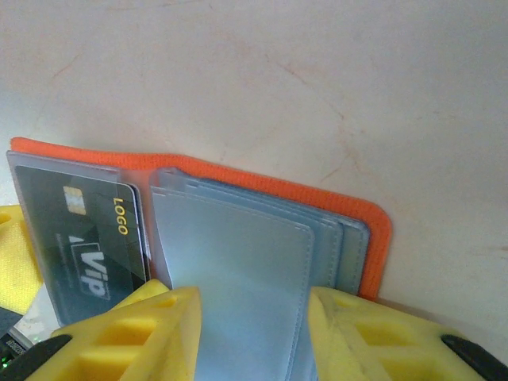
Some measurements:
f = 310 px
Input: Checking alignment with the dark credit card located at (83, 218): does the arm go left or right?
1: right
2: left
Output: 2: left
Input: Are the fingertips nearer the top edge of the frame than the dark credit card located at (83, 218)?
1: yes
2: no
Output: 2: no
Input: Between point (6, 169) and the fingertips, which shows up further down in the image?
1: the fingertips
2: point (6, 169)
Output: 1: the fingertips
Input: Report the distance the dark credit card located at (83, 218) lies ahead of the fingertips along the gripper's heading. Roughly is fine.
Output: 3 cm
